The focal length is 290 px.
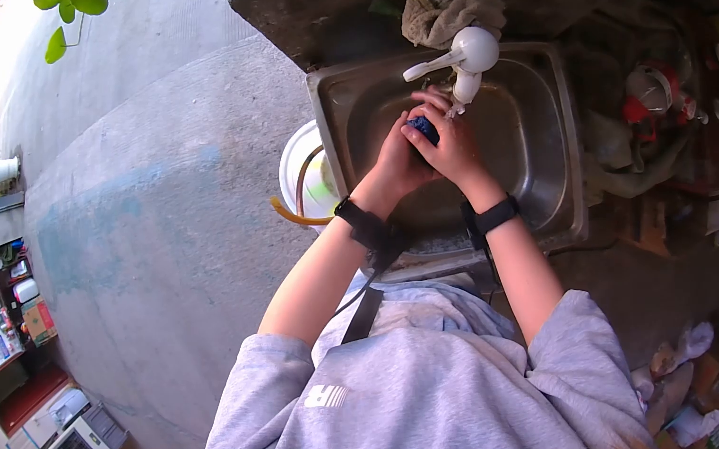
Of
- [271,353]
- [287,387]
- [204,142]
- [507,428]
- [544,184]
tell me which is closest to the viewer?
[507,428]

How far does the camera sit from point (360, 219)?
0.328 m

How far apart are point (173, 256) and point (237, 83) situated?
1.081m

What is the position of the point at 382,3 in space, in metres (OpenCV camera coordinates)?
(0.021, -0.225, 0.234)

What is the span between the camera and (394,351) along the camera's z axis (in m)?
0.264

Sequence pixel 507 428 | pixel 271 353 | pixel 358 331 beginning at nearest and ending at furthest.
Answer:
pixel 507 428 → pixel 271 353 → pixel 358 331

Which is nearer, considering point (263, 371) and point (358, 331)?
point (263, 371)

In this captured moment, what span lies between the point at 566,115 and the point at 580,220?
0.653ft

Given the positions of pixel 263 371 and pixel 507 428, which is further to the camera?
pixel 263 371

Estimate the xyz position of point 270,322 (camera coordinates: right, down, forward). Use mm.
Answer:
(-96, 104, 290)

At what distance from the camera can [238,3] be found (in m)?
0.224

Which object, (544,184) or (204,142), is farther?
(204,142)

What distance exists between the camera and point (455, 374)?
0.218 metres

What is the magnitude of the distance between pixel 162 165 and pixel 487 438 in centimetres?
189.5

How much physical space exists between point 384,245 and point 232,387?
0.798ft

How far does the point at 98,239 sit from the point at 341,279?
2.456 m

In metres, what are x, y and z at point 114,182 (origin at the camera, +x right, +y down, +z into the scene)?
(-1.766, -0.310, 1.528)

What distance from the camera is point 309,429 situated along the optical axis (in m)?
0.178

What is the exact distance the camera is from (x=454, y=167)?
32.9 cm

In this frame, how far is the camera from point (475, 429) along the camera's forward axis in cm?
15.0

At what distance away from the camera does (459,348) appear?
0.252 m

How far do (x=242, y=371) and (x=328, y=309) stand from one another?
12.3 centimetres

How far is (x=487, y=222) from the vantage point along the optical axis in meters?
0.327
